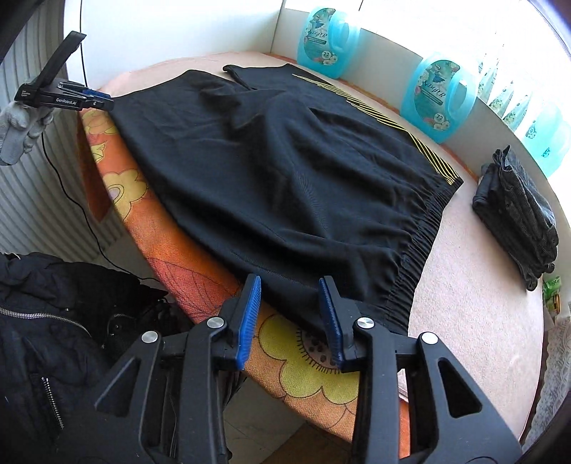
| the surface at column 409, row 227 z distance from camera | 7.3 in |
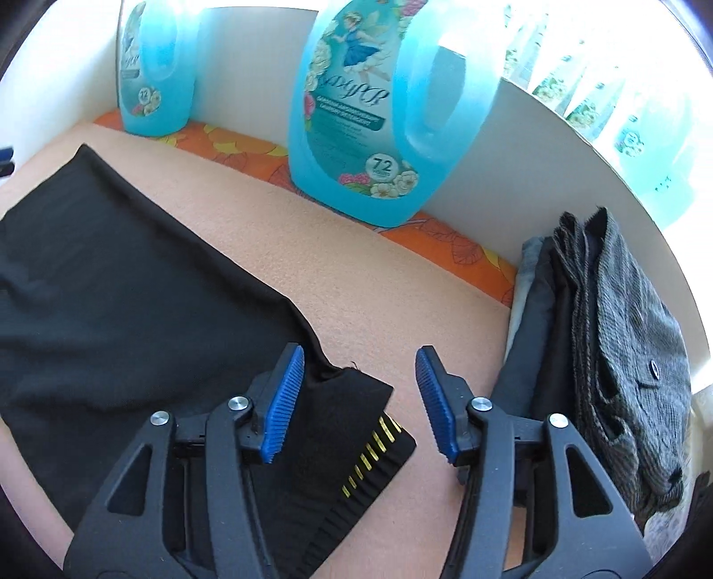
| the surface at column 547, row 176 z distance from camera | 8.1 in |
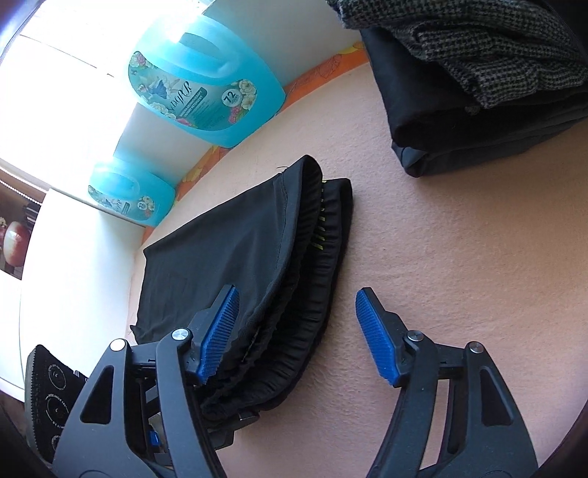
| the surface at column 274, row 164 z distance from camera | 8.7 in |
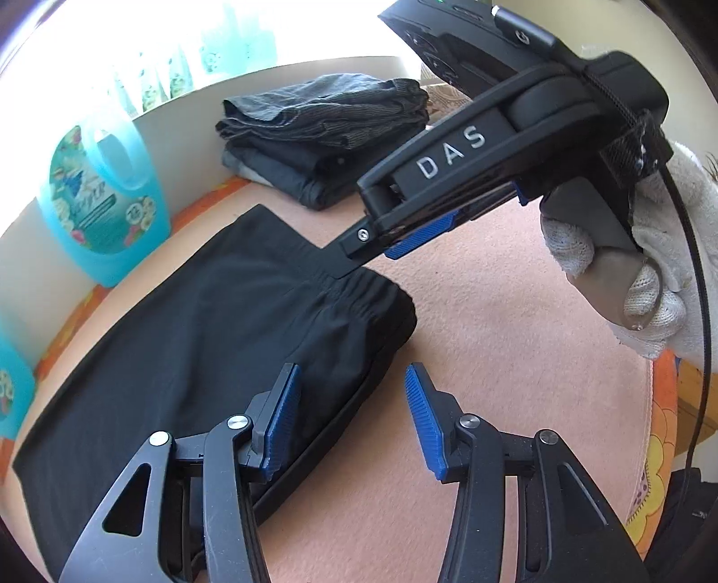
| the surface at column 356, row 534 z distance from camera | 4.0 in |
